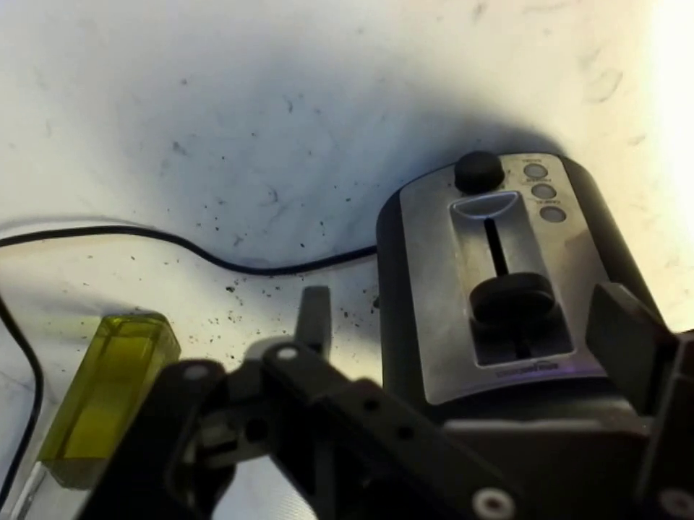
Prompt: How much extra depth does pixel (39, 220) have over pixel (582, 98)? Answer in a sentence.
Response: My estimate is 3.1 in.

Prompt: How much extra depth does pixel (56, 78) have over pixel (606, 266)? Answer in a sentence.
Response: My estimate is 2.7 in.

Prompt: Please report the distance between the lens and pixel (162, 181). Tell me briefly.
Response: Looks like 14.7 in.

Prompt: Which is at less depth: pixel (690, 203) or pixel (629, 453)? Answer in a sentence.
Response: It looks like pixel (629, 453) is nearer.

